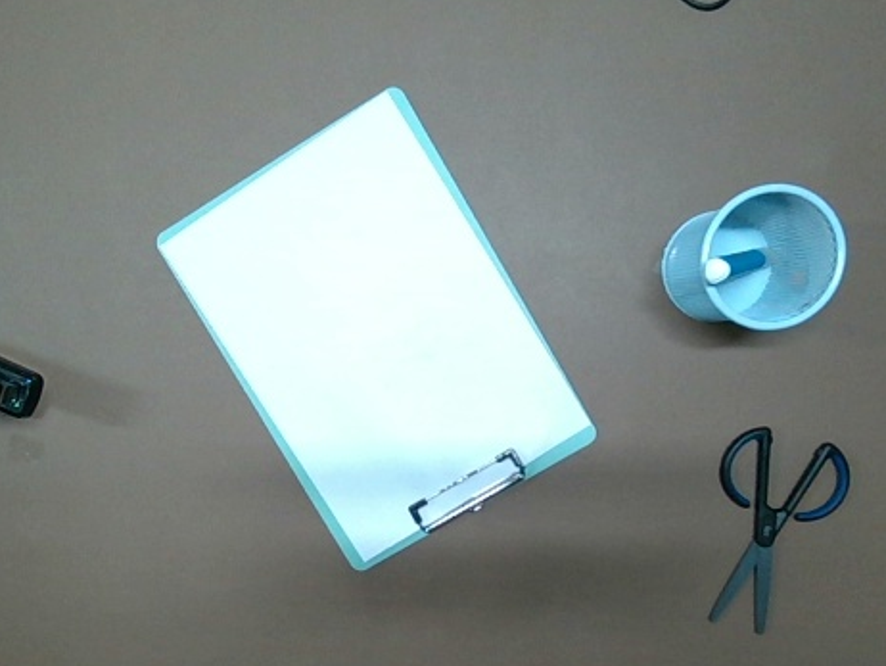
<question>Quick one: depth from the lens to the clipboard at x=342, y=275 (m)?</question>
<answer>0.573 meters</answer>
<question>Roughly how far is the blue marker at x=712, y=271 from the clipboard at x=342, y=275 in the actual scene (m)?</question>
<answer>0.268 meters</answer>
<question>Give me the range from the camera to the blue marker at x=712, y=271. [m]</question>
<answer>0.451 meters</answer>
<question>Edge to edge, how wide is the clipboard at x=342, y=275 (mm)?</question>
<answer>222 millimeters</answer>
